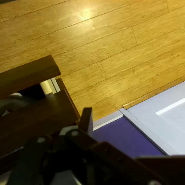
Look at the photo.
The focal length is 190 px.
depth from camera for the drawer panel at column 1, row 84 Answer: 0.29 m.
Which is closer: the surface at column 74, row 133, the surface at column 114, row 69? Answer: The surface at column 74, row 133.
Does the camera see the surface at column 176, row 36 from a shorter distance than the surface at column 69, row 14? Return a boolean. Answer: False
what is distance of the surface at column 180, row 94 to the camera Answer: 1.42 m.
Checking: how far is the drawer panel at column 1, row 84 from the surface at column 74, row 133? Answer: 0.21 m.
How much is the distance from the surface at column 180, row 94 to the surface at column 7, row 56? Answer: 1.23 m.
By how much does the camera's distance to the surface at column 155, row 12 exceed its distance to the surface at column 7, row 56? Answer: 0.17 m.
